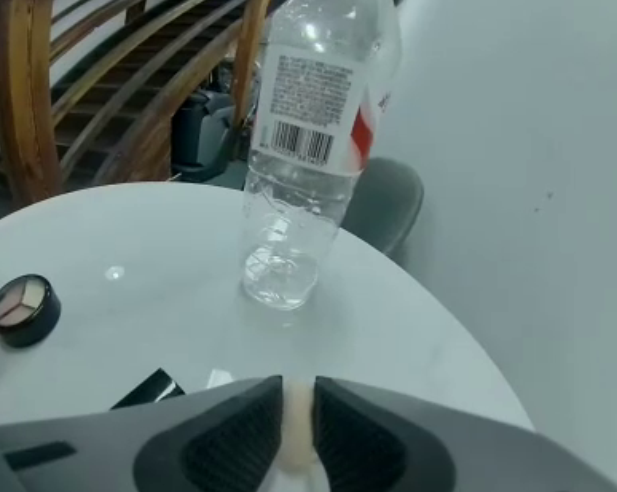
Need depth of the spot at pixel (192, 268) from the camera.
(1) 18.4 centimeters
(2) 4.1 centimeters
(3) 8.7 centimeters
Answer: (1)
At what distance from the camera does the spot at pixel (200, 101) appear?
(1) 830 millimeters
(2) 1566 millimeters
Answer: (2)
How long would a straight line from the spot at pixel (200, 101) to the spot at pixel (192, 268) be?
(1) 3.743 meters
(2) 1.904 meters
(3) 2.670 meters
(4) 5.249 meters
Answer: (2)
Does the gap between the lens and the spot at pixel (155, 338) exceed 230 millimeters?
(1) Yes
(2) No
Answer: (2)
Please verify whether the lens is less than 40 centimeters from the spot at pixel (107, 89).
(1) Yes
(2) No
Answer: (2)
